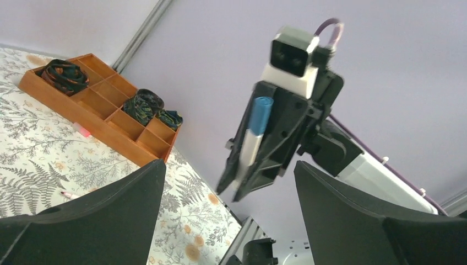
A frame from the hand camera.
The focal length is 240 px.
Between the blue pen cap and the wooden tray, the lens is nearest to the blue pen cap.
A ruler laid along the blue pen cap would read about 1.3 inches.
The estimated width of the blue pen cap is 0.6 inches.
